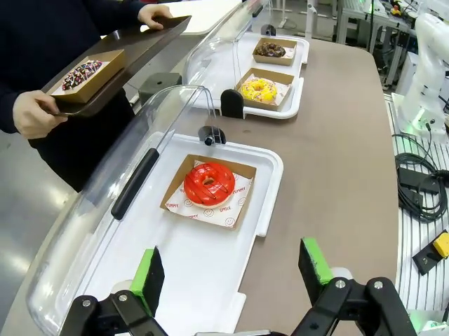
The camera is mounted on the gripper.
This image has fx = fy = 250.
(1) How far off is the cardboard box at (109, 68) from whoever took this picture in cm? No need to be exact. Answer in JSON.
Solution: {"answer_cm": 39}
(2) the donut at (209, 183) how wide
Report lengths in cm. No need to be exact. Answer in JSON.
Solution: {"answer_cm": 9}
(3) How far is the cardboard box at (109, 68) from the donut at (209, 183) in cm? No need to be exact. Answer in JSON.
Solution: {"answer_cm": 28}
